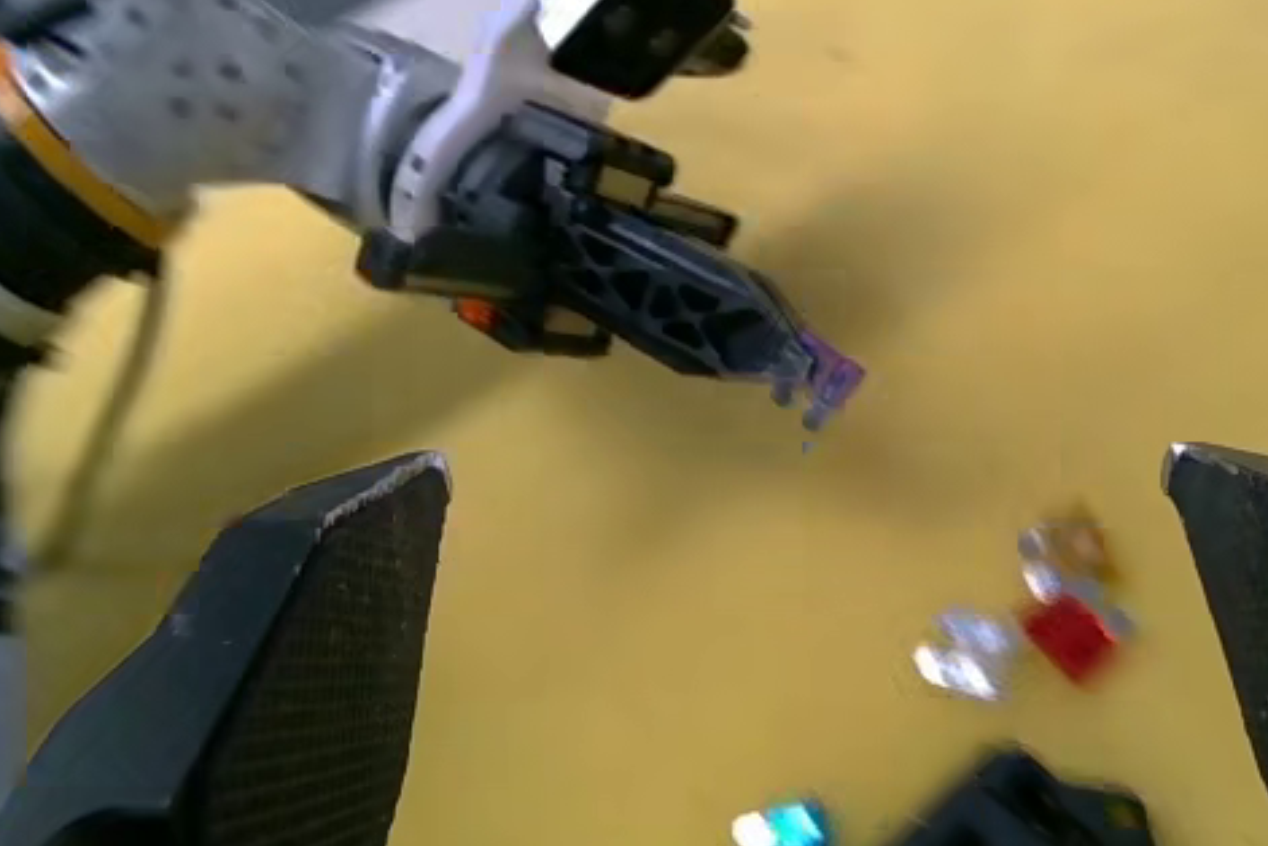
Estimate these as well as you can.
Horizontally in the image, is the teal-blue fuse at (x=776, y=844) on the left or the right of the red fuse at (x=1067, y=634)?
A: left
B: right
A
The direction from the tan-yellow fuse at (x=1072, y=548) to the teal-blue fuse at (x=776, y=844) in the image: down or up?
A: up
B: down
B
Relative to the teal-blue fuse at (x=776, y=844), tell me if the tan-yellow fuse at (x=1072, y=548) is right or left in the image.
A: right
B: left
A
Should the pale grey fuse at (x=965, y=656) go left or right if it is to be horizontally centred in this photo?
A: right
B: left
B
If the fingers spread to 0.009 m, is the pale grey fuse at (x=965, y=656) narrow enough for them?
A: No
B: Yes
A
